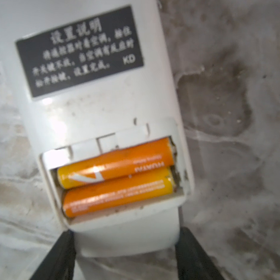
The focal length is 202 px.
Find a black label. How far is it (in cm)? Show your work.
Location: (80, 52)
Edges: (23, 71), (137, 34)
Apparent size = √((137 - 23)² + (71 - 34)²) = 120 px
Actual size ≈ 3.7 cm
Depth = focal length · actual size / apparent size = 202 · 3.7 / 120 = 6.2 cm
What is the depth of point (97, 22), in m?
0.061
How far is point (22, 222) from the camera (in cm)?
9.5
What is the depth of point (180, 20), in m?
0.078
